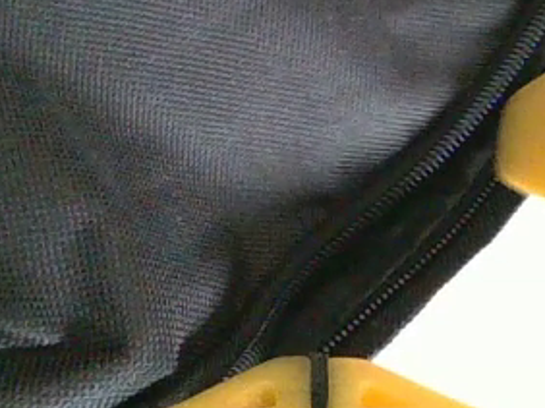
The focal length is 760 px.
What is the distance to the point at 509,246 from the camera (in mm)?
328

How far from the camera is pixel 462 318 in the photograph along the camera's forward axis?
0.32 m

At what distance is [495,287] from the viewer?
0.33 metres

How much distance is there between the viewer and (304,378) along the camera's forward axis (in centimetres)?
8.6

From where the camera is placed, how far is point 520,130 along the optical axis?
0.12 metres
